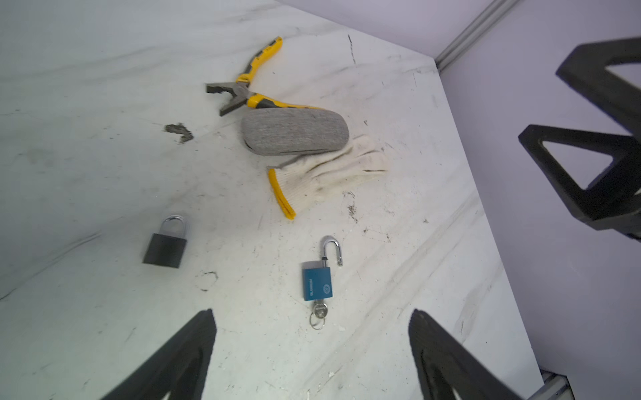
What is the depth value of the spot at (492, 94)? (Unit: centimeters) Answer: That's 52.9 cm.
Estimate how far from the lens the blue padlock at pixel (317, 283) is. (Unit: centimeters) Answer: Approximately 27.8 cm.
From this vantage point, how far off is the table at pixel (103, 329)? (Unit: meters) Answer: 0.201 m from the camera.
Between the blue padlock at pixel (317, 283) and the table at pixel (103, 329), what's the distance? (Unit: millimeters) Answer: 207 mm or so.
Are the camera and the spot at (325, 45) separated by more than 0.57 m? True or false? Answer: False
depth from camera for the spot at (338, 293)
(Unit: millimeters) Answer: I'd estimate 300 mm.
